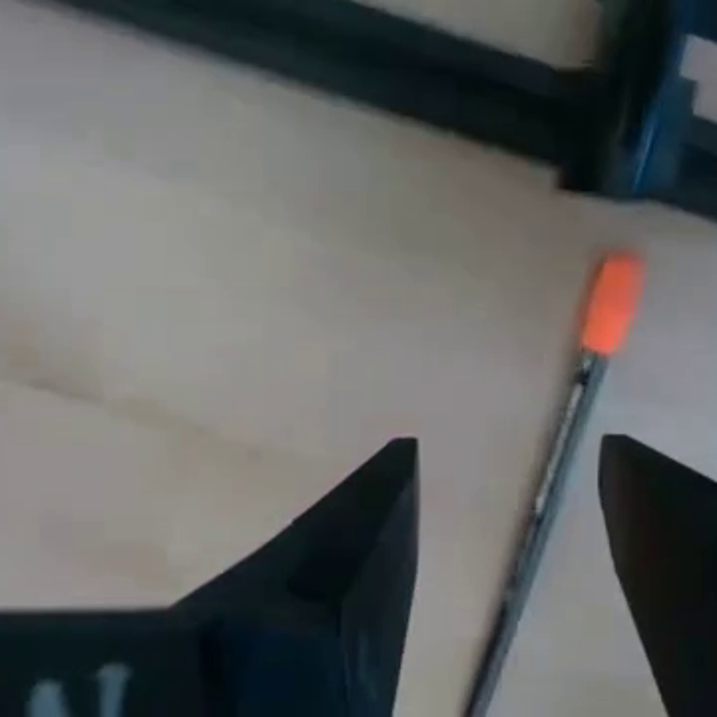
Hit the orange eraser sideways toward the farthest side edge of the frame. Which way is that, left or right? left
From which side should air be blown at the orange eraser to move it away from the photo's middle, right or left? left
